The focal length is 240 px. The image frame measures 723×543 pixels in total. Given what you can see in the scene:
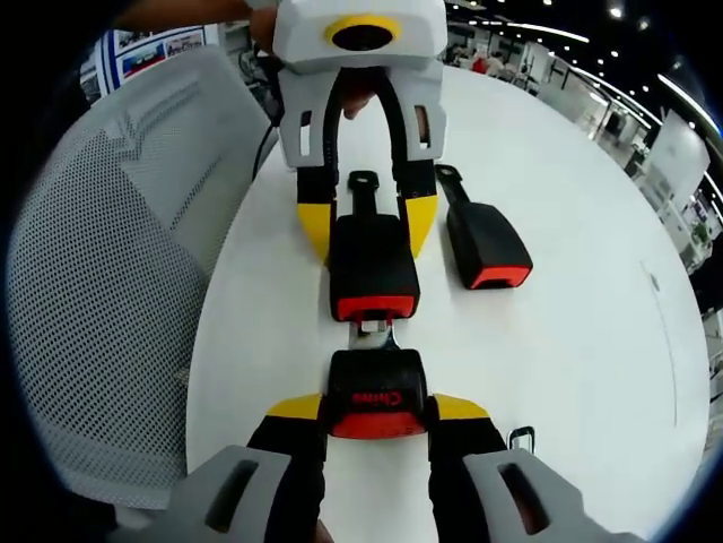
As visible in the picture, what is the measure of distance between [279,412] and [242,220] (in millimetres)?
184

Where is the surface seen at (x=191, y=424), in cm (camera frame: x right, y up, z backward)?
(-12.2, -9.9, -10.9)

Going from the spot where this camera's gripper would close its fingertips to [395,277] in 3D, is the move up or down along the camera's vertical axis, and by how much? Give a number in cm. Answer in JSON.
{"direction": "up", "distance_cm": 6.4}

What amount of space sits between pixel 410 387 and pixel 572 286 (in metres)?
0.199

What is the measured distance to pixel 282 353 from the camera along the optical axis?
0.466 ft

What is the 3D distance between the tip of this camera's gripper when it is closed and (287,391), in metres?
0.054

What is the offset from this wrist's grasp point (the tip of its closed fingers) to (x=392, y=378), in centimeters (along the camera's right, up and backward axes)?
(0.8, 1.4, 1.5)

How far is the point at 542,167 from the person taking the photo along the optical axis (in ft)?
0.972

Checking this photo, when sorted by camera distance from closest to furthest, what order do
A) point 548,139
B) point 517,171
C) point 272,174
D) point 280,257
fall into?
point 280,257 < point 272,174 < point 517,171 < point 548,139

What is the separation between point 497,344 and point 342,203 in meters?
0.176

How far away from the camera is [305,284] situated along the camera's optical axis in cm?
16.8

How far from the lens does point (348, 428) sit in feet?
0.326

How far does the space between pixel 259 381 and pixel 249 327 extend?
1.53 inches

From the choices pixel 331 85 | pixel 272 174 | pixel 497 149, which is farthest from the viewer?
pixel 497 149

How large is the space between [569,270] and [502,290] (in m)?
0.106

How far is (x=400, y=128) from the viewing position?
125 mm

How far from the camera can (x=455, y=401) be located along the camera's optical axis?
0.094 m

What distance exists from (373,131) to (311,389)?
330mm

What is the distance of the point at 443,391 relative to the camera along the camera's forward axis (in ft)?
0.434

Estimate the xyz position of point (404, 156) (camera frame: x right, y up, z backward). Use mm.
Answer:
(23, 78, -135)

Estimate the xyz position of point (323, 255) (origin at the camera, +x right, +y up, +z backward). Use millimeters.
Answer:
(-32, 18, -166)

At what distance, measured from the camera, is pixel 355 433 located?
9.9cm

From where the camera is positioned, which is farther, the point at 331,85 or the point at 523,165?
the point at 523,165

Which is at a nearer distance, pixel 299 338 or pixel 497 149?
pixel 299 338

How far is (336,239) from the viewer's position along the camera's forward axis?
0.523 ft

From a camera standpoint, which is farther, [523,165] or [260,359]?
[523,165]

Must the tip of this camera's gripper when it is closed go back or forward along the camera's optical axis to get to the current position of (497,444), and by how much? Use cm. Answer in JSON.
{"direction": "back", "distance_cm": 6.5}
